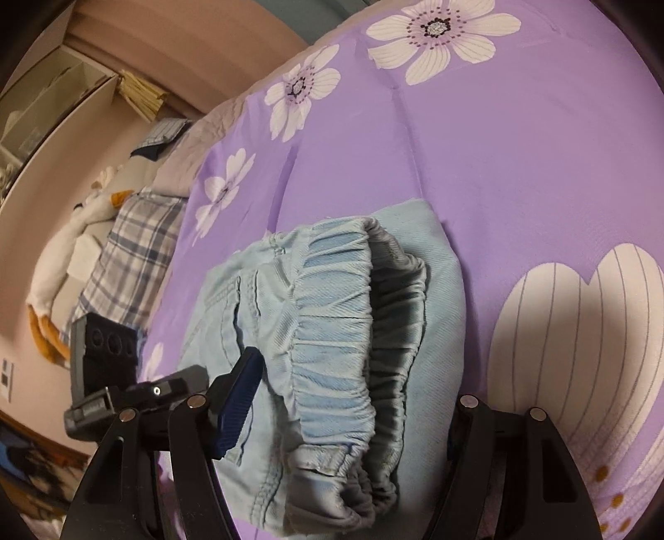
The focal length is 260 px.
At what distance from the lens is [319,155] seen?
0.263 meters

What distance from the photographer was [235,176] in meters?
0.553

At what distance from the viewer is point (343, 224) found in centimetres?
8.9

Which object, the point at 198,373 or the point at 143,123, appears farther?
the point at 143,123

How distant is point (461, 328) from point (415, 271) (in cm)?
2.9

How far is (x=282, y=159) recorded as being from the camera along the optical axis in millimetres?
357

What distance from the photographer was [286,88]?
409 millimetres

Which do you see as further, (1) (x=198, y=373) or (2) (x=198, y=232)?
(2) (x=198, y=232)

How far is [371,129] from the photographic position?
21.5 cm

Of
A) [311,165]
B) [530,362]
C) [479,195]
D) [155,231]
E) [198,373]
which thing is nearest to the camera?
[530,362]

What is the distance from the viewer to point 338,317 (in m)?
0.082

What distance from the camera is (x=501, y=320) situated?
81mm

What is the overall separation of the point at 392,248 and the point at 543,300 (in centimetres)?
6.4

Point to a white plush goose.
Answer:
(62, 249)

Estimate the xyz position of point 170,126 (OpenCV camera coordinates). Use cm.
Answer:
(-88.5, -87.4, 100.1)

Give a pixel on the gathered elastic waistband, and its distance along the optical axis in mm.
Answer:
(345, 332), 80 mm

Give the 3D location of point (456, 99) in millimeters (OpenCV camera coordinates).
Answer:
(105, -157, 154)

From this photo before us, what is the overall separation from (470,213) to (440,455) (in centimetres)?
10.7

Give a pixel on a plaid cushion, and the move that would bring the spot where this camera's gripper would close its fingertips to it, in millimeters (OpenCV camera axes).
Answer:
(133, 249), offset (-677, -159, 548)

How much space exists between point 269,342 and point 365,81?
340 millimetres
